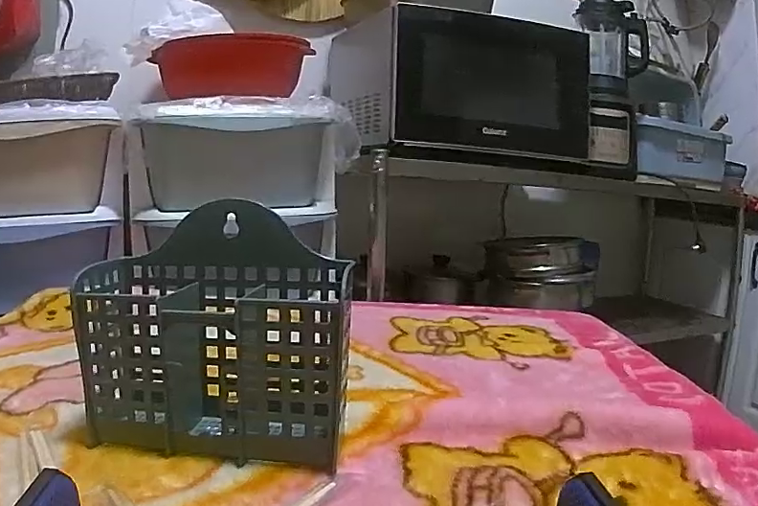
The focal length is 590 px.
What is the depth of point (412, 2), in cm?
95.8
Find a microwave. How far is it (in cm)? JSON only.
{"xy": [428, 81], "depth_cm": 95.7}
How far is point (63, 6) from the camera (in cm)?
104.7
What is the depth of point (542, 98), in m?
0.980
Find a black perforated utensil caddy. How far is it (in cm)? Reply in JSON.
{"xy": [210, 340], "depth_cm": 35.4}
